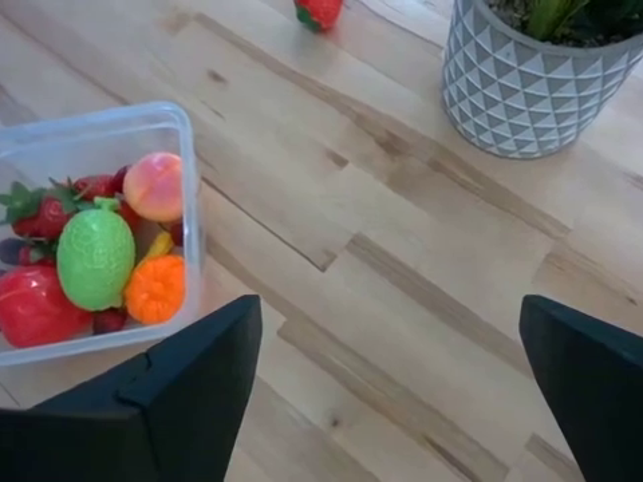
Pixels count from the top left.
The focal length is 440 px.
Going straight from the surface at column 273, row 292 to the potted plant seen at column 545, row 74 covers 9.5 inches.
Going straight from the surface at column 236, row 72 to the tupperware seen at column 63, row 241 covers 8.3 inches.
Going straight from the surface at column 331, row 455 to the surface at column 599, row 461 covers 9.8 inches.
Going straight from the surface at column 524, row 60 to the surface at column 4, row 295 covers 14.5 inches.
The potted plant seen at column 545, row 74 appears at a camera distance of 10.0 inches.
Comparing the surface at column 599, row 461 with the surface at column 331, row 455, the object at greater depth is the surface at column 331, row 455.
